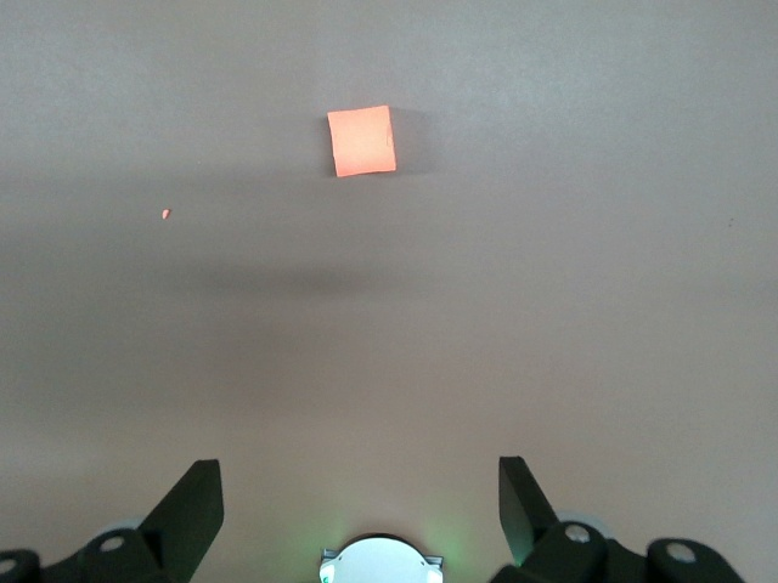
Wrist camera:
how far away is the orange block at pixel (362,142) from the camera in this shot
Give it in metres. ~0.465m
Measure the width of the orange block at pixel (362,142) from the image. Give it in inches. ~2.3in
